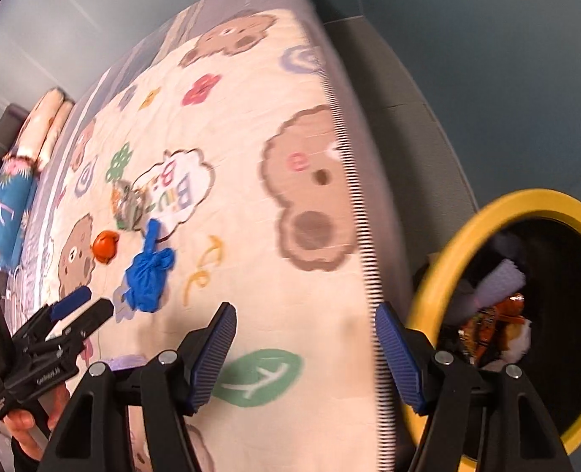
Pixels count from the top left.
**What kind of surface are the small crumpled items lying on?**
A cream sheet with cartoon prints

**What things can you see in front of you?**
A patterned sheet with small crumpled items on it, a yellow-rimmed bin with trash inside, black grippers and part of a hand.

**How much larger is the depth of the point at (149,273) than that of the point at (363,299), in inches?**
approximately 3.2 inches

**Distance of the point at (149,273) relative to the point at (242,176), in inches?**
approximately 6.5 inches

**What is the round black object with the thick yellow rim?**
A bin

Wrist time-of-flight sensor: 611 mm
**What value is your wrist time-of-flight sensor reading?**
611 mm

